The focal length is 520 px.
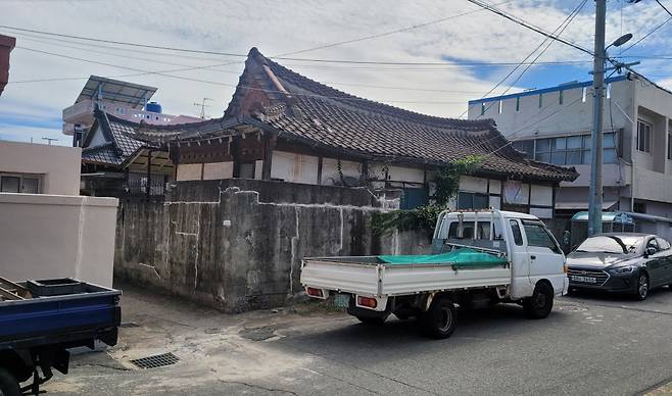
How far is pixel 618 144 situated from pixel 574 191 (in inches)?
115

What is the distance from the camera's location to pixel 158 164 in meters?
17.5

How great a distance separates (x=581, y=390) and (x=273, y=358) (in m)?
3.61

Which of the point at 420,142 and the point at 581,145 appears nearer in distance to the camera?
the point at 420,142

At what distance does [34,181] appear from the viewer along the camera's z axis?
10219 mm

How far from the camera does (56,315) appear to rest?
14.2 feet

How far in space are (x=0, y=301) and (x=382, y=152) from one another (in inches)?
402

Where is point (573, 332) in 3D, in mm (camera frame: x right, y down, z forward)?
(3862, 2185, 8508)

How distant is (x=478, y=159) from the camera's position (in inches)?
630

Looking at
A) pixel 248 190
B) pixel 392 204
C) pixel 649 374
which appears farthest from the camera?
pixel 392 204

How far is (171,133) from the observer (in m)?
15.1

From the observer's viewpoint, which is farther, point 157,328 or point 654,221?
point 654,221

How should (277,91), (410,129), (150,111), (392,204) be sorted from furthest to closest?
(150,111), (410,129), (277,91), (392,204)

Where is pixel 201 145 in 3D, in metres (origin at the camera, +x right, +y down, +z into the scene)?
(-3.63, -1.42, 14.15)

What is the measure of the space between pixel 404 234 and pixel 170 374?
7.00 meters

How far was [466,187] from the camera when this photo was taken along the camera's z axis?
53.5 feet

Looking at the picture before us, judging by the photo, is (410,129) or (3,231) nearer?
(3,231)

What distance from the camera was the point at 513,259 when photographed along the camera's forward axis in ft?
29.4

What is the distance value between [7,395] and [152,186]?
569 inches

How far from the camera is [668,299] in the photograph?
1235 cm

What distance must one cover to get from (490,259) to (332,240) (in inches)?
135

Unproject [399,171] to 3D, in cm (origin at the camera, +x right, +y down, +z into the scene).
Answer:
(177, -72, 1452)

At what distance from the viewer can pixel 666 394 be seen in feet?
18.1
